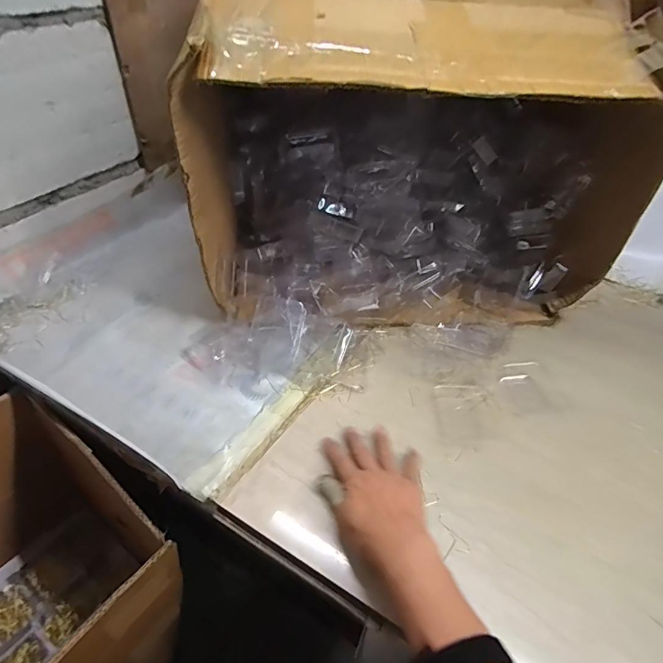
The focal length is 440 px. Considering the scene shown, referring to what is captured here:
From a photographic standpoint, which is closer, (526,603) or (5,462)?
(526,603)

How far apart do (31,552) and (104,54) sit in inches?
31.31

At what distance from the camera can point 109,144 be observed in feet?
2.475

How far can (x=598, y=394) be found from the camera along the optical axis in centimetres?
59.4

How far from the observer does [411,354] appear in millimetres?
642

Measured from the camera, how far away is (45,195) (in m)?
0.703

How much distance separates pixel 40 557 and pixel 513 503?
749 millimetres

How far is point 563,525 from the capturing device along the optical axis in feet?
1.490

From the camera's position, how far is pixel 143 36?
0.728 meters

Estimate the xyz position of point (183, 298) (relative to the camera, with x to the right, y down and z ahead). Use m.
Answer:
(-0.240, -0.052, 0.723)

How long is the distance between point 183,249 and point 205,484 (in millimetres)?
456

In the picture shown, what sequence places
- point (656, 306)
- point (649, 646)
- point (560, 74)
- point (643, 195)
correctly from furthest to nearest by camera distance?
point (656, 306) → point (643, 195) → point (560, 74) → point (649, 646)

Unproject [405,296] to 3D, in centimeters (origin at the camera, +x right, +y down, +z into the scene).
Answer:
(11.7, -5.3, 69.6)

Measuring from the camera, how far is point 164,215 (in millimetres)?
871

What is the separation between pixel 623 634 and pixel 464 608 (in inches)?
7.08

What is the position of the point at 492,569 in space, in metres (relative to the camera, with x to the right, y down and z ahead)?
(0.157, 0.232, 0.415)

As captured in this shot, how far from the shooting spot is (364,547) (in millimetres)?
383

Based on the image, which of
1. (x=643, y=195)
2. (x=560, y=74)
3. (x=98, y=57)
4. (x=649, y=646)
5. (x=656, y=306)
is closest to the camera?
(x=649, y=646)

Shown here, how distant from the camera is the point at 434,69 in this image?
1.627 ft

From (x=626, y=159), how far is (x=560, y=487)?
1.393ft

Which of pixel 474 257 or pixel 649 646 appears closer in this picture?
pixel 649 646

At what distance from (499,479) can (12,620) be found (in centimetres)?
72.9
